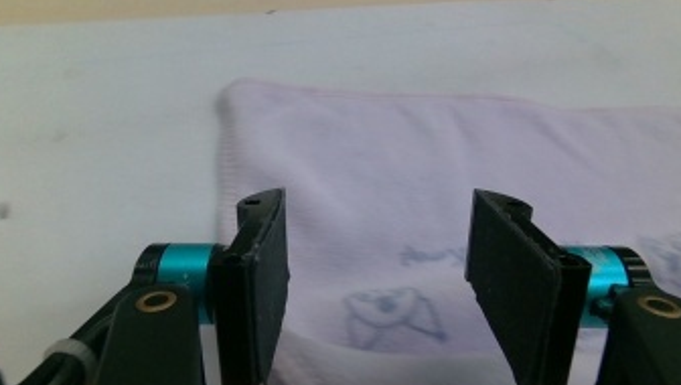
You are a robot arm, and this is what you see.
Work out how far the lilac printed cotton towel near 534,165 is from the camera's viewpoint. Reply in plain English.
Looks like 20 centimeters.
What's the z-distance of the point at 477,179 from the camera? Reply in plain English.
Its depth is about 19 centimeters.
Report the depth value at the point at 333,53. Reply in plain English.
It's roughly 22 centimeters from the lens.
